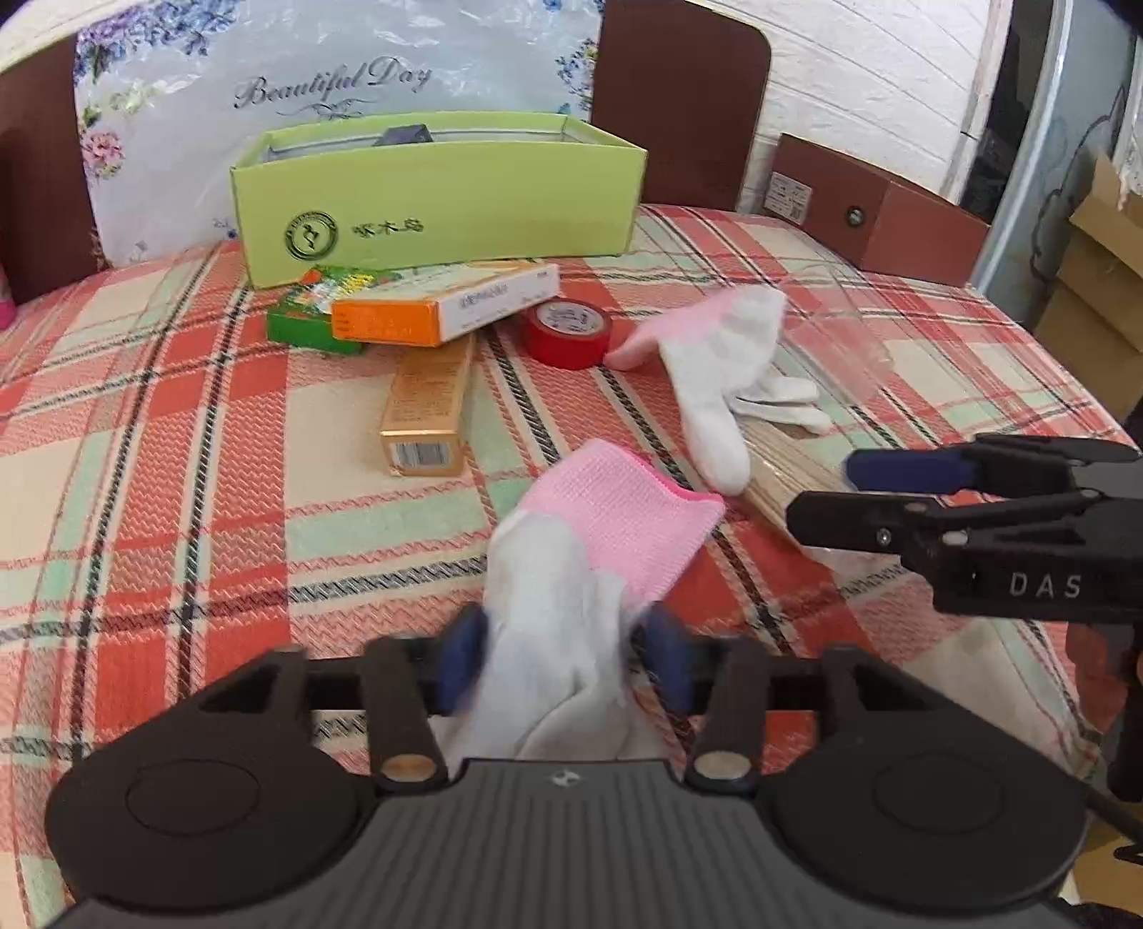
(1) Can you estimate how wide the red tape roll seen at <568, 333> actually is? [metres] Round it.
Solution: 0.05 m
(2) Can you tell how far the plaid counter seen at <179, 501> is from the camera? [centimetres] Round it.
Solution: 18 cm
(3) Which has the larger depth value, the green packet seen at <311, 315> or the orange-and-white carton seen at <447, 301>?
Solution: the green packet
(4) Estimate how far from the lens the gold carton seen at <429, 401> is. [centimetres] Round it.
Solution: 21 cm
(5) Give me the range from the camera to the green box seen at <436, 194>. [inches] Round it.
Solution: 12 in
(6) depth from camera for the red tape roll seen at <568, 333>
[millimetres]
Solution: 264 mm
